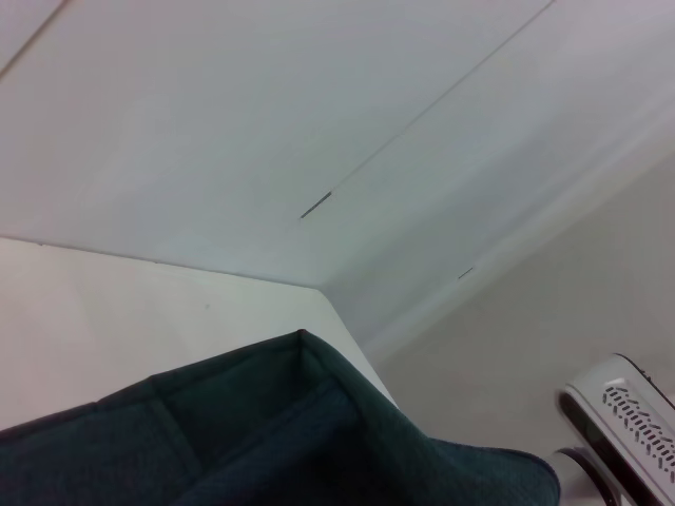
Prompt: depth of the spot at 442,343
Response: 1494 millimeters

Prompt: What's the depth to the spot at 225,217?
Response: 587 millimeters

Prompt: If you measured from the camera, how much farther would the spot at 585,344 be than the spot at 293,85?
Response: 927 millimeters

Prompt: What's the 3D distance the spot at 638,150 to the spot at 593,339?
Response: 439 millimeters

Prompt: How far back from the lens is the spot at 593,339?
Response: 1397 millimeters

